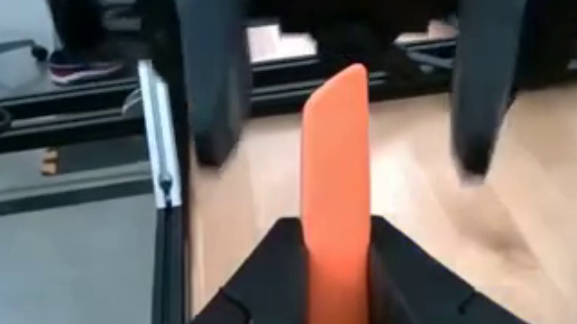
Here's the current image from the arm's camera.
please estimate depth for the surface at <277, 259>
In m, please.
0.085
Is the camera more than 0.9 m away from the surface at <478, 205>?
No.
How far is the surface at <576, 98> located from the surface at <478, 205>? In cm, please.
17.9
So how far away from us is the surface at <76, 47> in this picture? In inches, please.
7.0
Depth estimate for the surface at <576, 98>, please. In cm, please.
54.2
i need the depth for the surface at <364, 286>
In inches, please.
3.5
